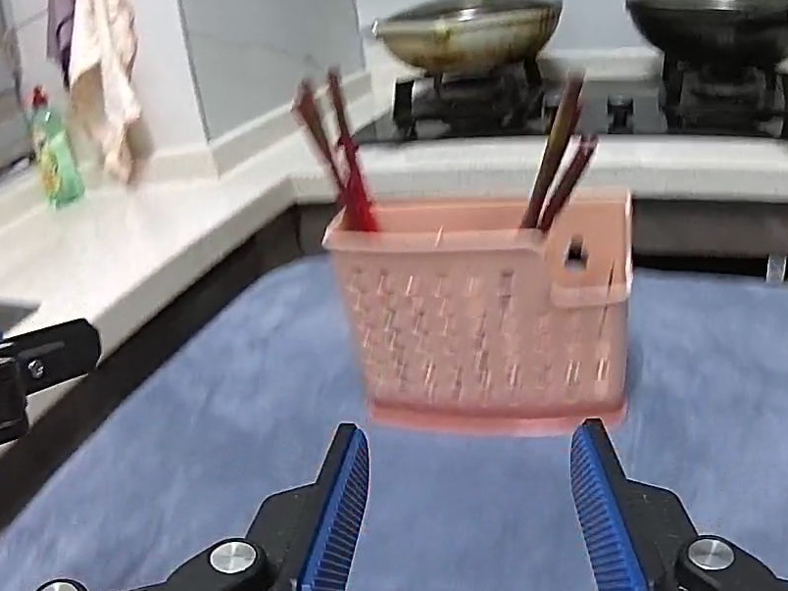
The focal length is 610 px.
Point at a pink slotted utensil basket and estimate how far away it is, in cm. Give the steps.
Location: (495, 320)
Edges: (351, 323), (627, 307)
Apparent size = sqrt((627 - 351)^2 + (323 - 307)^2) = 276 px
Actual size ≈ 17.6 cm
Distance = focal length * actual size / apparent size = 610 * 17.6 / 276 = 38.9 cm
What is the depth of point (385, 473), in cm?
38.2
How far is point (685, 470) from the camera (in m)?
0.353
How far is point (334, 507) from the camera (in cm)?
9.4
